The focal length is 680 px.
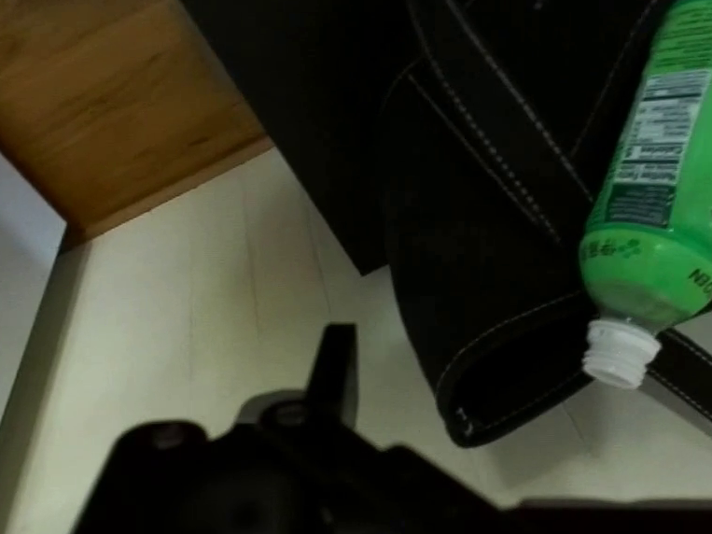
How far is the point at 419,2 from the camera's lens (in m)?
0.38

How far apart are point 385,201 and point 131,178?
67.4cm

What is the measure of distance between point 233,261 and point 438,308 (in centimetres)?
52.3

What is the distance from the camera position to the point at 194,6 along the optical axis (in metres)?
0.51

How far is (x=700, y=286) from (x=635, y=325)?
0.03m

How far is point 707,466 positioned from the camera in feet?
1.44

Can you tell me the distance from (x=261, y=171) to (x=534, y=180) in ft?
2.41

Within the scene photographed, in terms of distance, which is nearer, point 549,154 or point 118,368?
point 549,154

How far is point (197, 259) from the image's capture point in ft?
3.02

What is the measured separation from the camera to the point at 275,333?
2.429 ft

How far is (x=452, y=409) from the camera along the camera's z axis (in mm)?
366

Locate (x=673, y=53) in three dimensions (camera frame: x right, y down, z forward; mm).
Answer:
(153, -103, 320)

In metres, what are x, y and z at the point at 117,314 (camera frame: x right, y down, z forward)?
(-0.306, 0.061, 0.911)

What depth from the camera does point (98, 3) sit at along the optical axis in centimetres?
92.9

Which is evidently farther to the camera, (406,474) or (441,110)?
(441,110)

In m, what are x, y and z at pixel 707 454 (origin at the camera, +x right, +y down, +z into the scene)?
(0.238, 0.127, 0.444)

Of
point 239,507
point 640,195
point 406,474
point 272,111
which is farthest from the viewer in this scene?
point 272,111

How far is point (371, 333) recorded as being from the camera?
674 millimetres

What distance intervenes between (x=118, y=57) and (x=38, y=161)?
203 millimetres

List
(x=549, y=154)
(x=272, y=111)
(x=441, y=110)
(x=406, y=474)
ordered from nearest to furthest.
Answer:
(x=406, y=474)
(x=549, y=154)
(x=441, y=110)
(x=272, y=111)

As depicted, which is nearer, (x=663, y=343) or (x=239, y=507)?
(x=239, y=507)

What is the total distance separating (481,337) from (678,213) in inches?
4.56

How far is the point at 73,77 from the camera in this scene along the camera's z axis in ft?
3.21
